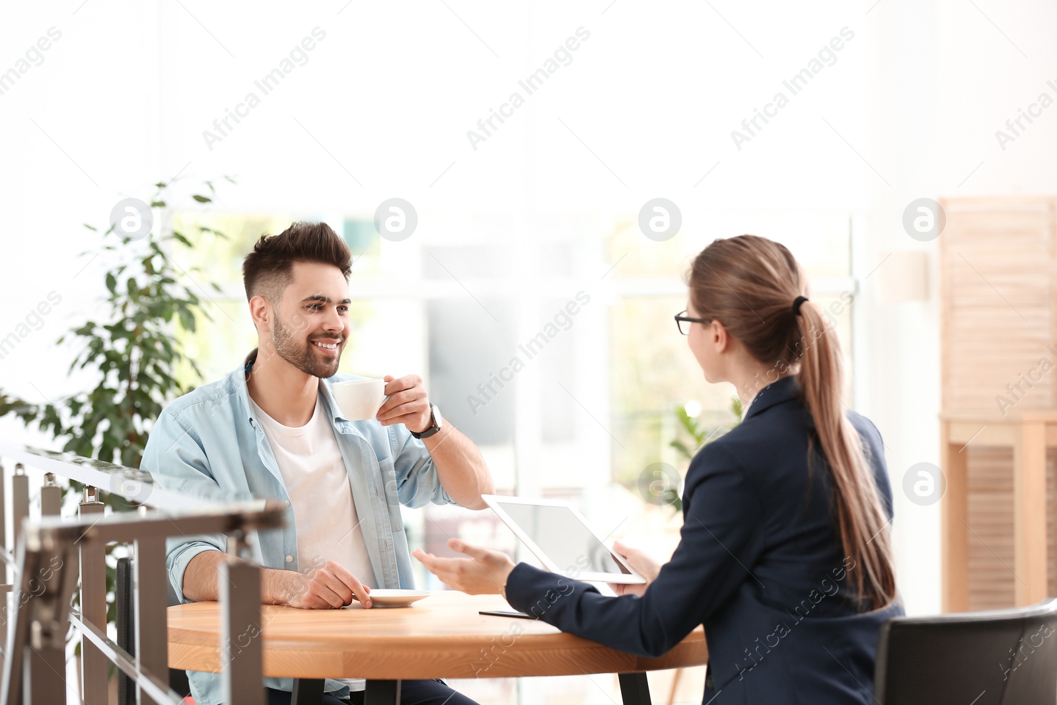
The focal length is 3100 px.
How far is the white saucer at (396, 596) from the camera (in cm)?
487.6
